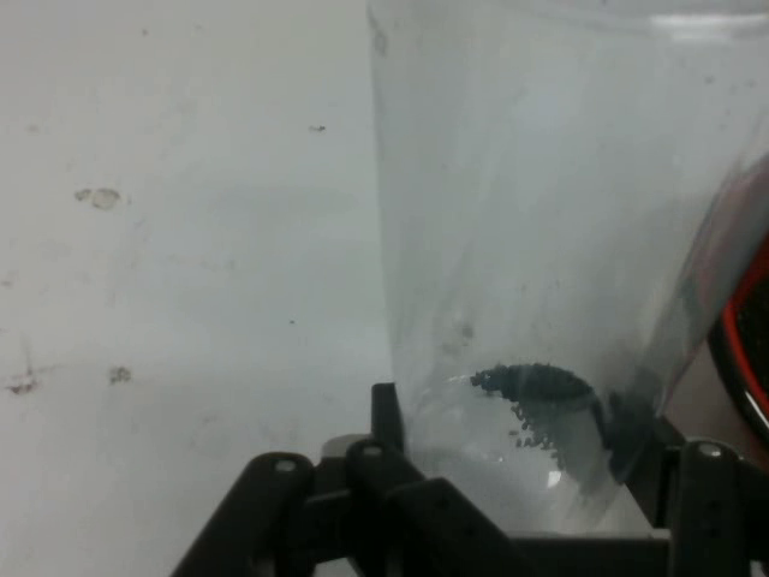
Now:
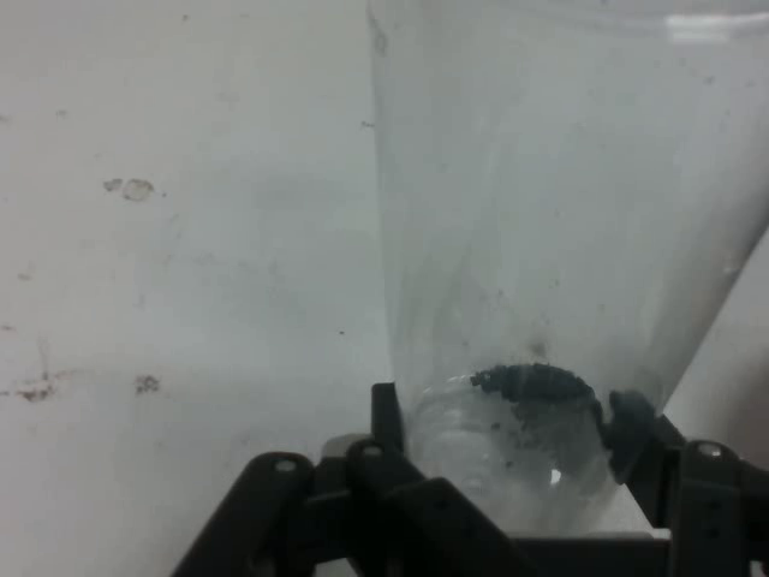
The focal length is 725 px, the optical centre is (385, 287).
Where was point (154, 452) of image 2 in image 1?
[130, 436]
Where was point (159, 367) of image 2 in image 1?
[131, 361]
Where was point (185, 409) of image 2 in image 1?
[156, 397]
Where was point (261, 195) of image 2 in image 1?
[220, 199]
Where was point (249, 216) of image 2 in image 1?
[209, 220]
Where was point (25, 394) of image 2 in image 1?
[13, 389]
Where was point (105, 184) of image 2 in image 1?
[75, 194]
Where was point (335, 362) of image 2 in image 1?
[290, 350]
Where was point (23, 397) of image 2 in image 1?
[11, 391]
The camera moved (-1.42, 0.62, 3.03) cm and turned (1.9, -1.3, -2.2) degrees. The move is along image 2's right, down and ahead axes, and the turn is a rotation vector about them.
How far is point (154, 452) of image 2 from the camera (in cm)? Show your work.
Same point in image 1: (130, 436)
Lens distortion: small
Corrected for the turn = (130, 436) rotated by (-1.9, 1.3, 2.2) degrees = (141, 450)
Shift in x = 141 - 154 = -13 px
Pixels from centre = 141 - 385 = -244 px
Depth = (focal length * move right - pixels from centre * move ahead) / shift = (725 * (-1.42) - (-244) * 3.03) / (-13) = (-1029.5 - (-739.32)) / (-13) = -290.18 / (-13) = 22.3 cm
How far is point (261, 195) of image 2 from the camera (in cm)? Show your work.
Same point in image 1: (220, 199)
Lens distortion: small
Corrected for the turn = (220, 199) rotated by (-1.9, 1.3, 2.2) degrees = (241, 218)
Shift in y = 218 - 195 = 23 px
Pixels from centre = 218 - 287 = -69 px
Depth = (focal length * move down - pixels from centre * move ahead) / shift = (725 * 0.62 - (-69) * 3.03) / 23 = (449.5 - (-209.07)) / 23 = 658.57 / 23 = 28.6 cm
